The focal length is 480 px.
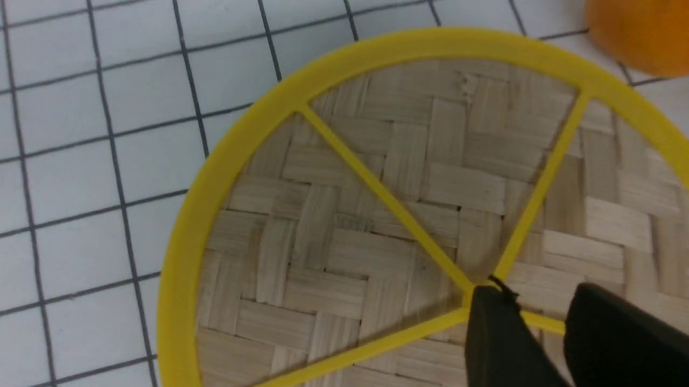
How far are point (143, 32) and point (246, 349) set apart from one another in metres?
0.21

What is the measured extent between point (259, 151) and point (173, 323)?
67mm

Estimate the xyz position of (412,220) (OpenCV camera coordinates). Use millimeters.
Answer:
(23, 7, 168)

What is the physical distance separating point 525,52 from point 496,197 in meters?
0.06

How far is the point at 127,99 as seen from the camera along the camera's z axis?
0.27 metres

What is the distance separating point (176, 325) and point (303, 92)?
96 mm

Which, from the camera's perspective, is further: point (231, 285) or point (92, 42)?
point (92, 42)

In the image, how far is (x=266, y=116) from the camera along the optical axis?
18.4 cm

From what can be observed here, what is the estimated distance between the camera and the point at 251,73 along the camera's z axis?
275 mm

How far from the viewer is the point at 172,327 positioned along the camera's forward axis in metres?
0.16

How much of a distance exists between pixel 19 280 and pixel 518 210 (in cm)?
24.4

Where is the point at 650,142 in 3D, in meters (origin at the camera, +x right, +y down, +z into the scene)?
(0.113, -0.021, 0.182)

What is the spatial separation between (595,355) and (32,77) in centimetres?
30.5

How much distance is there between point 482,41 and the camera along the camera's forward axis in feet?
0.63

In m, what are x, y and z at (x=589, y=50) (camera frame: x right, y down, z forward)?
(0.136, -0.084, 0.275)

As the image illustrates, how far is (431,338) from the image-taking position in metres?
0.16

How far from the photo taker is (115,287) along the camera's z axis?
0.816 feet

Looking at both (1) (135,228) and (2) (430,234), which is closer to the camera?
(2) (430,234)

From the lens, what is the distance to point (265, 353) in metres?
0.16

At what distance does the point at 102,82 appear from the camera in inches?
10.86

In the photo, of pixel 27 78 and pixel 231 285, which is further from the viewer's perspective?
pixel 27 78
